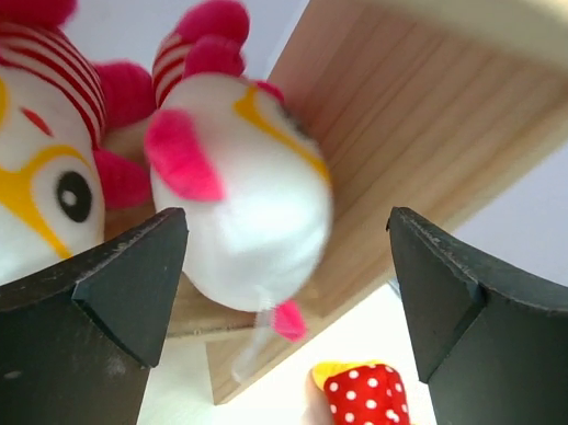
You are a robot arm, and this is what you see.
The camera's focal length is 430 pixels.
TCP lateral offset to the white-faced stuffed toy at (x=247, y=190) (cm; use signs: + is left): 1.6
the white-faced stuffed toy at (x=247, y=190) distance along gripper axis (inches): 0.6
